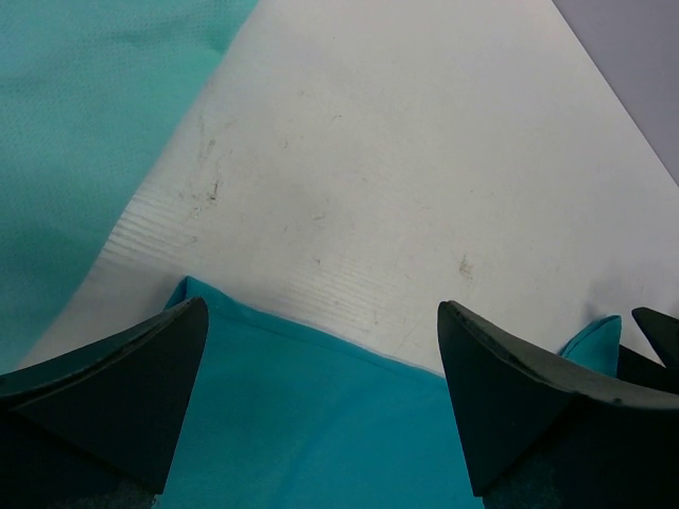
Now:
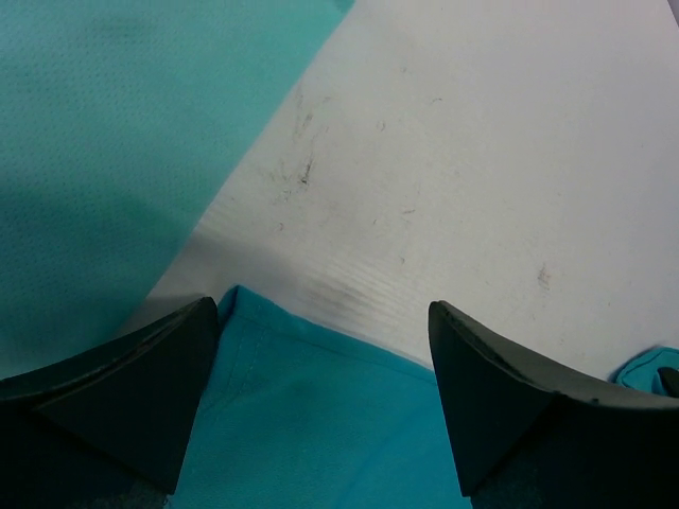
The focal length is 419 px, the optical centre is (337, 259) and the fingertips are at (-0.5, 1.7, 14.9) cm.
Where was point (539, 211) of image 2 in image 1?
[453, 209]
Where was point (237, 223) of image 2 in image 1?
[150, 238]
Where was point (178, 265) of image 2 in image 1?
[96, 280]
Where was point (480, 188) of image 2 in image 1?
[389, 192]
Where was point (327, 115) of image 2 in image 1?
[229, 138]
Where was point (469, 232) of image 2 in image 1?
[383, 232]
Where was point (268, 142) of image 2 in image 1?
[175, 167]
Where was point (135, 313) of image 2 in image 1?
[56, 325]
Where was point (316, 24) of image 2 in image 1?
[198, 66]
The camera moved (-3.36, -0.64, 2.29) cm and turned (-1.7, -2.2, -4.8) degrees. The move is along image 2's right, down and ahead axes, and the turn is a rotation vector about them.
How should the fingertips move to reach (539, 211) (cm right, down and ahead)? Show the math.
Same point in image 1: (453, 209)
Lens distortion: small
Corrected for the turn = (453, 209) rotated by (1.7, 2.2, 4.8) degrees = (475, 206)
Disparity in x = 475 - 539 = -64 px
Pixels from centre = 475 - 337 = 138 px
Depth = (focal length × move right - pixels from centre × move ahead) / disparity = (419 × (-3.36) - 138 × 2.29) / (-64) = (-1407.84 - 316.02) / (-64) = -1723.86 / (-64) = 26.9 cm
Right of the camera ≈ 13.2 cm
Down from the camera ≈ -3.1 cm
From the fingertips = (right, down, depth) - fingertips = (13.2, -3.1, 26.9) - (-0.5, 1.7, 14.9) = (13.7, -4.8, 12.0) cm
Between the fingers? no
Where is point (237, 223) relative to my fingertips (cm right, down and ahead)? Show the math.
Same point in image 1: (150, 238)
Lens distortion: small
Corrected for the turn = (150, 238) rotated by (1.7, 2.2, 4.8) degrees = (171, 211)
Disparity in x = 171 - 237 = -66 px
Pixels from centre = 171 - 337 = -166 px
Depth = (focal length × move right - pixels from centre × move ahead) / disparity = (419 × (-3.36) - (-166) × 2.29) / (-66) = (-1407.84 - (-380.14)) / (-66) = -1027.7 / (-66) = 15.6 cm
Right of the camera = (x - centre x) × depth / focal length = (237 - 337) × 15.6 / 419 = -3.7 cm
Down from the camera = (y - centre y) × depth / focal length = (223 - 259) × 15.6 / 419 = -1.3 cm
From the fingertips = (right, down, depth) - fingertips = (-3.7, -1.3, 15.6) - (-0.5, 1.7, 14.9) = (-3.2, -3.0, 0.7) cm
Between the fingers? no
